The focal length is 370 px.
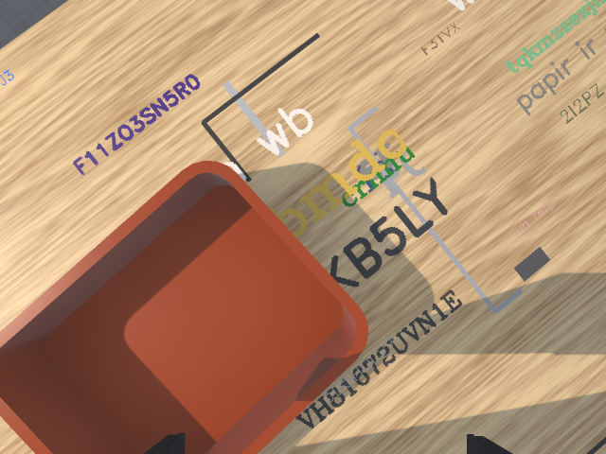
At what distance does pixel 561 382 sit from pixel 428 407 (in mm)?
67

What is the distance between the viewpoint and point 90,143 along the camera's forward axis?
0.573ft

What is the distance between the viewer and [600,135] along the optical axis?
0.609 feet

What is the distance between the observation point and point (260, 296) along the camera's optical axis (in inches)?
6.81

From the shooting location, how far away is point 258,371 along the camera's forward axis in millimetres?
172

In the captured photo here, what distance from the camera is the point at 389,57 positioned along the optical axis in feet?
0.597

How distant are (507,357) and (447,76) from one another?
0.462ft

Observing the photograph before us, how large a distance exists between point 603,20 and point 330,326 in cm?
20.6

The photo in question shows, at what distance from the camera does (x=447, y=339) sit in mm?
179

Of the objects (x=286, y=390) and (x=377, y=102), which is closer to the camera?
(x=286, y=390)

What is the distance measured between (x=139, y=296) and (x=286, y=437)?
9.5 centimetres

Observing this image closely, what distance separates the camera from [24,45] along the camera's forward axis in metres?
0.175

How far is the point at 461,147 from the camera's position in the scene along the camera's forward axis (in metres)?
0.182

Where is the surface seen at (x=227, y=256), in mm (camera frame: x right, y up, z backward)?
(-35, -14, -173)

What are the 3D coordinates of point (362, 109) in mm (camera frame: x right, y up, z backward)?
(29, 58, -181)

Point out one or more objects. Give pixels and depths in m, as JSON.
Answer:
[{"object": "tray", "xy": [180, 330], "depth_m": 0.171}]
